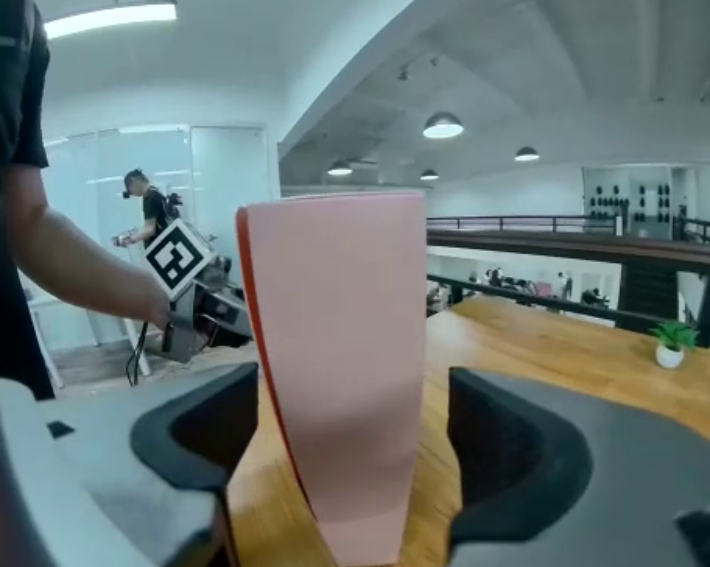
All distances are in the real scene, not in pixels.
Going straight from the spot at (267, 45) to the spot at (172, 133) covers 167.3 cm.
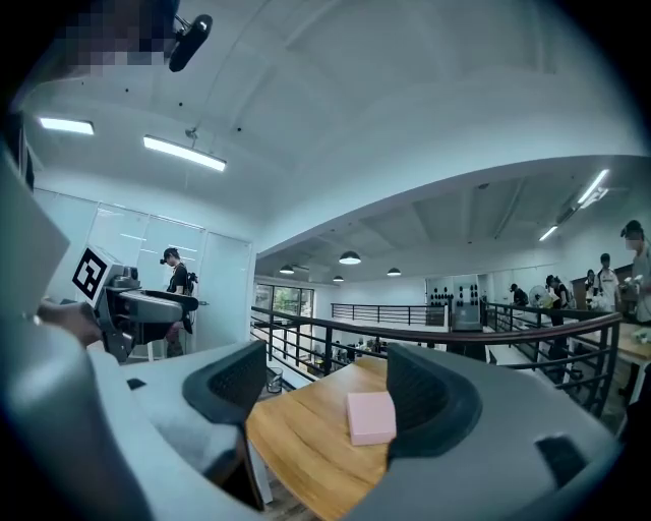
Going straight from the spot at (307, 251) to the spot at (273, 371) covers 545.9 cm.
